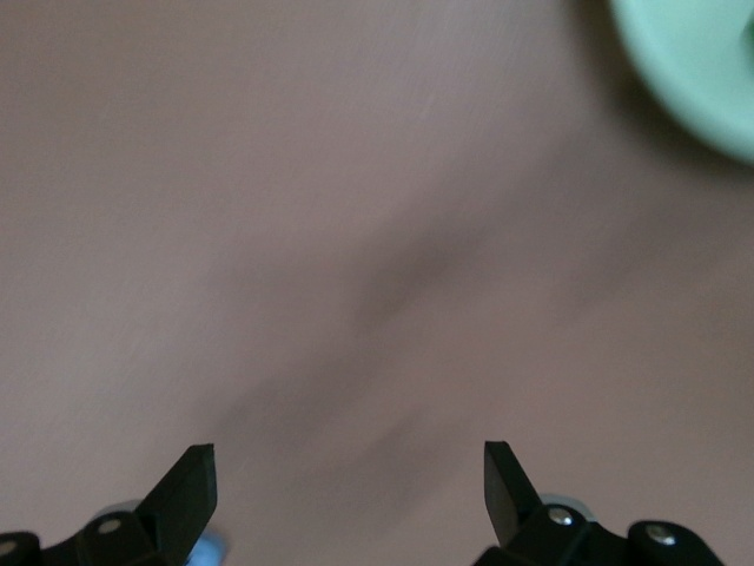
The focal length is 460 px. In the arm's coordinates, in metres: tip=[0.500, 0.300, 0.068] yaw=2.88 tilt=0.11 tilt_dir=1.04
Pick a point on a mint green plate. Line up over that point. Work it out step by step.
Mint green plate: at (689, 47)
Spot straight below the gripper: (361, 368)
Offset right in the picture ≈ 0.143 m
Offset up in the picture ≈ 0.149 m
Picture right, in the arm's axes = (cos(yaw), sin(yaw)) = (cos(2.88), sin(2.88)) = (-0.966, 0.259)
Picture up, in the arm's axes = (-sin(yaw), cos(yaw)) = (-0.259, -0.966)
Move = offset right * picture right + offset up * picture up = 0.143 * (-0.966, 0.259) + 0.149 * (-0.259, -0.966) = (-0.177, -0.107) m
New position = tip + move = (0.500, 0.300) + (-0.177, -0.107) = (0.323, 0.193) m
Distance to move = sqrt((-0.177)^2 + (-0.107)^2) = 0.207 m
Lined up already (within 0.02 m)? 0.207 >= 0.02, so no
